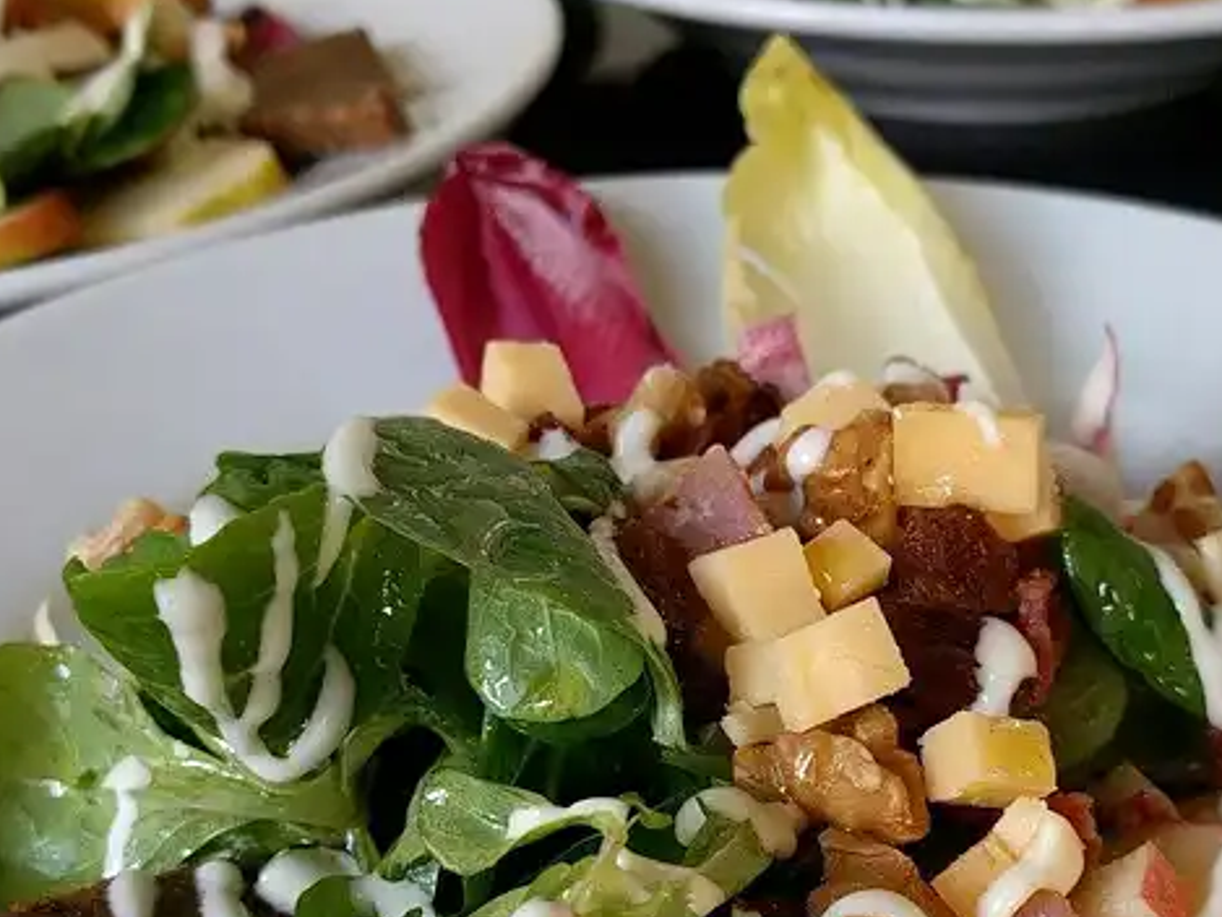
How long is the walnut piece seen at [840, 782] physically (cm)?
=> around 2.2 centimetres
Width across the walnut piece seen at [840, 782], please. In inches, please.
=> around 0.5 inches
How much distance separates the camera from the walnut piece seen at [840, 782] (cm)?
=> around 33.4 centimetres
